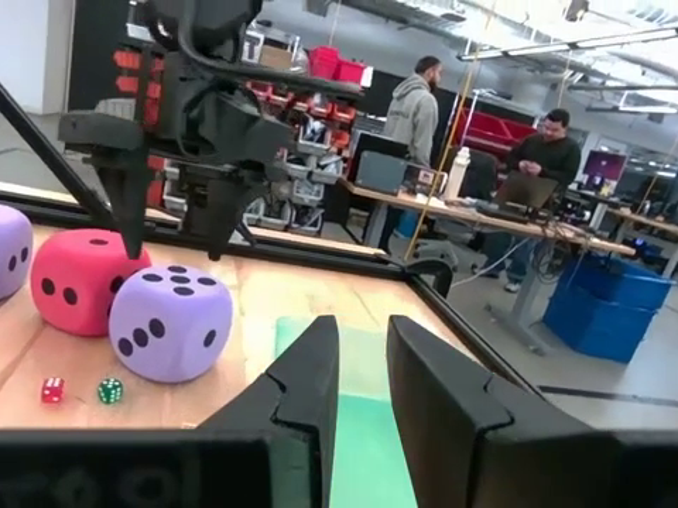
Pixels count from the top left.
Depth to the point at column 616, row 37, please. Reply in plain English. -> From the viewpoint of this photo, the point at column 616, row 37 is 4.84 m away.
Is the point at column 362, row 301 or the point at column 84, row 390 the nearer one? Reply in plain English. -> Of the point at column 362, row 301 and the point at column 84, row 390, the camera is closer to the point at column 84, row 390.
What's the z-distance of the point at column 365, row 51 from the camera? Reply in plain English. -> Along the camera's viewing axis, the point at column 365, row 51 is 5.05 m out.
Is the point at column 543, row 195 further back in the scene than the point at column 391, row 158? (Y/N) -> Y.
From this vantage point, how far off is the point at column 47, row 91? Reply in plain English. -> From where the picture was taken, the point at column 47, row 91 is about 4.55 m away.
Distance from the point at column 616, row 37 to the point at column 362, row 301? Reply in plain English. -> distance from the point at column 362, row 301 to the point at column 616, row 37 is roughly 5.49 m
